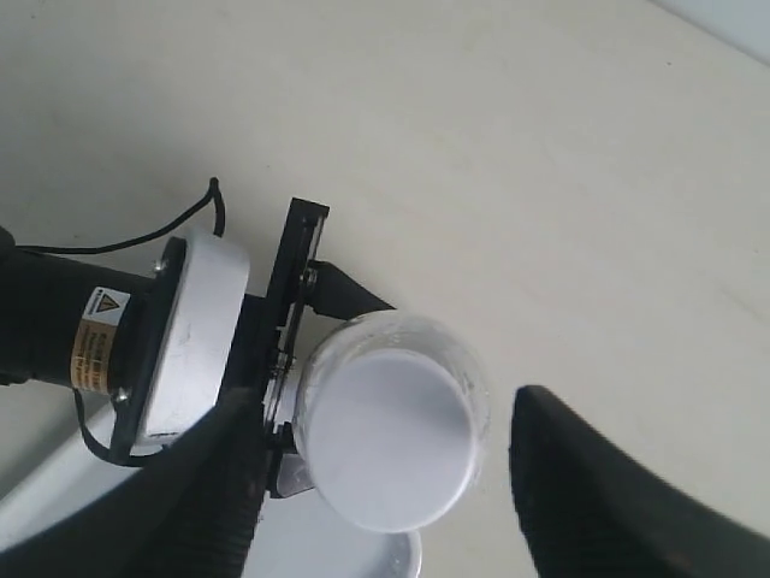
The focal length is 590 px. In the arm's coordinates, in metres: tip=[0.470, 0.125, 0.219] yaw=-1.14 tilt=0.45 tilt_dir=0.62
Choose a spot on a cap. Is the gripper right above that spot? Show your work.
Cap: pixel (388, 440)
Where the gripper would land: (392, 428)
Gap right in the picture ≈ -0.001 m
Gap up in the picture ≈ -0.003 m
Picture right, in the arm's axes = (cos(yaw), sin(yaw)) = (cos(-1.14), sin(-1.14)) = (0.418, -0.909)
Picture up, in the arm's axes = (-sin(yaw), cos(yaw)) = (0.909, 0.418)
Move = gap right * picture right + gap up * picture up = -0.001 * (0.418, -0.909) + (-0.003) * (0.909, 0.418) = (-0.003, 0.000) m
Goal = tip + move = (0.470, 0.125) + (-0.003, 0.000) = (0.467, 0.125) m
Distance to move = sqrt((-0.003)^2 + 0.000^2) = 0.003 m
Lined up (within 0.02 m)? 0.003 < 0.02, so yes
